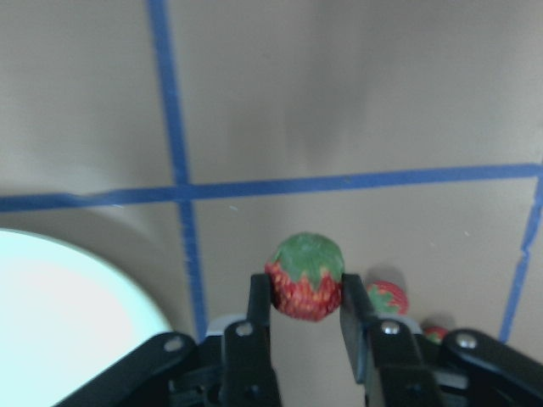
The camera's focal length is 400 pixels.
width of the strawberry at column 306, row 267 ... 3.0cm.
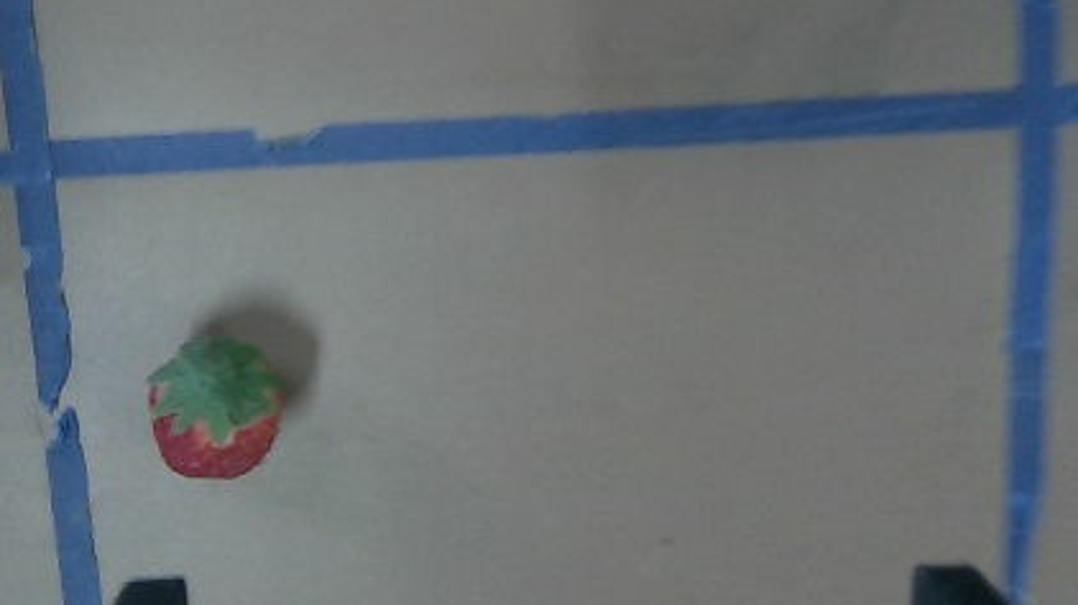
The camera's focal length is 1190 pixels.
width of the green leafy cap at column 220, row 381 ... 2.4cm.
